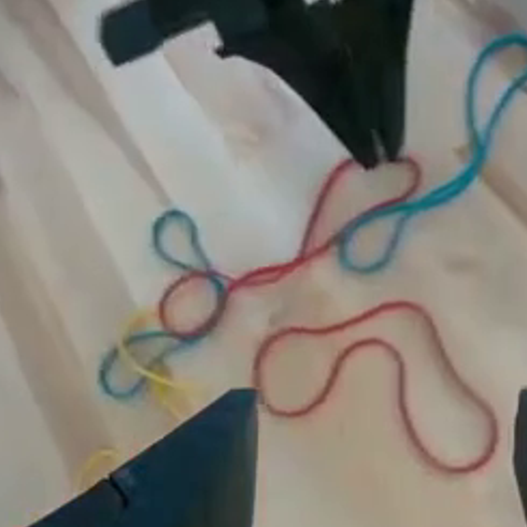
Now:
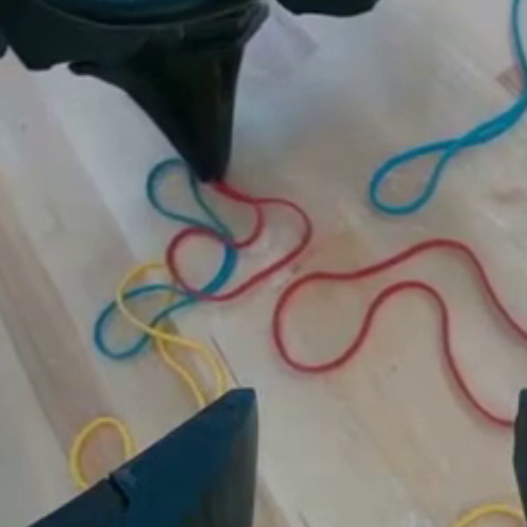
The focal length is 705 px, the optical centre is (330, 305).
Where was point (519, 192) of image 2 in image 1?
[470, 259]
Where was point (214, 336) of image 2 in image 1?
[202, 381]
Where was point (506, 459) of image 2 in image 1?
[448, 501]
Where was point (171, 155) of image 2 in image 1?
[173, 207]
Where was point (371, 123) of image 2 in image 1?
[343, 189]
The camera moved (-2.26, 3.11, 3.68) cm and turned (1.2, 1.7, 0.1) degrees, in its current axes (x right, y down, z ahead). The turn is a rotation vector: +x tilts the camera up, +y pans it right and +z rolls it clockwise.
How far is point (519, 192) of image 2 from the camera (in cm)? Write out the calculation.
Match in image 1: (470, 259)
Lens distortion: small
Without the rotation = (470, 259) rotated by (-1.2, -1.7, -0.1) degrees = (448, 274)
Disparity in y = 274 − 192 = 82 px
Pixels from centre = 274 − 305 = -31 px
Depth = (focal length × move down − pixels from centre × move ahead) ÷ disparity = (705 × 3.11 − (-31) × 3.68) ÷ 82 = (2192.55 − (-114.08)) ÷ 82 = 2306.63 ÷ 82 = 28.1 cm
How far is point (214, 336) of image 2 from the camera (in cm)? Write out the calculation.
Match in image 1: (202, 381)
Lens distortion: small
Without the rotation = (202, 381) rotated by (-1.2, -1.7, -0.1) degrees = (180, 397)
Disparity in y = 397 − 336 = 61 px
Pixels from centre = 397 − 305 = 92 px
Depth = (focal length × move down − pixels from centre × move ahead) ÷ disparity = (705 × 3.11 − 92 × 3.68) ÷ 61 = (2192.55 − 338.56) ÷ 61 = 1853.99 ÷ 61 = 30.4 cm
